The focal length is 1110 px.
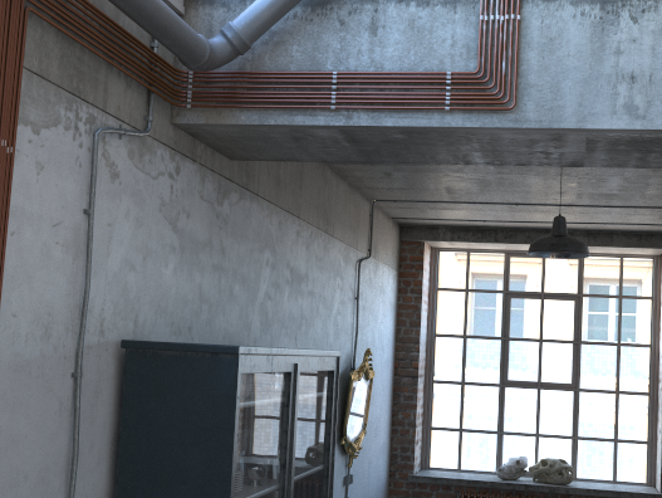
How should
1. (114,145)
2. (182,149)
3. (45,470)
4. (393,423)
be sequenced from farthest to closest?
(393,423) → (182,149) → (114,145) → (45,470)

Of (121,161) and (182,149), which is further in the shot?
(182,149)

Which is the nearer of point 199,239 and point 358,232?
point 199,239

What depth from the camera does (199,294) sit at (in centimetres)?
634

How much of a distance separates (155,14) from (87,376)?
1.60 meters

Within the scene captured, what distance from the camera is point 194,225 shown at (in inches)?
244

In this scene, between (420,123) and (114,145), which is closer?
(114,145)

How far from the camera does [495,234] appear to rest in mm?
13624

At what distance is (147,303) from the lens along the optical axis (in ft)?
18.2

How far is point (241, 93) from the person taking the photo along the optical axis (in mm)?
5697

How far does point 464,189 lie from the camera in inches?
420

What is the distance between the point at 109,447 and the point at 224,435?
56 centimetres

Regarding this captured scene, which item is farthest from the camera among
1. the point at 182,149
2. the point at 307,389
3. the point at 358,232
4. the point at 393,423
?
the point at 393,423

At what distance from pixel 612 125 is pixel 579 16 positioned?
1.83ft

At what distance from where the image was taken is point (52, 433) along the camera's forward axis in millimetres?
4565

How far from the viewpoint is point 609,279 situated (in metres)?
14.1

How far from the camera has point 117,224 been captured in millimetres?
5151

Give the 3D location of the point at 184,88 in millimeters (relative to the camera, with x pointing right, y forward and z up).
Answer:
(-763, 5789, 831)

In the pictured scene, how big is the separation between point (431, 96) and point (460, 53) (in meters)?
0.26

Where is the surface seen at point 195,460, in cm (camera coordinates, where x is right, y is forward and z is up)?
(-61, 503, -96)

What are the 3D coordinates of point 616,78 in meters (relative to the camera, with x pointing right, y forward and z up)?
(1.37, 5.35, 0.82)

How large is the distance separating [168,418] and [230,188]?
211cm

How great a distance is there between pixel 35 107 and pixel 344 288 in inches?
251
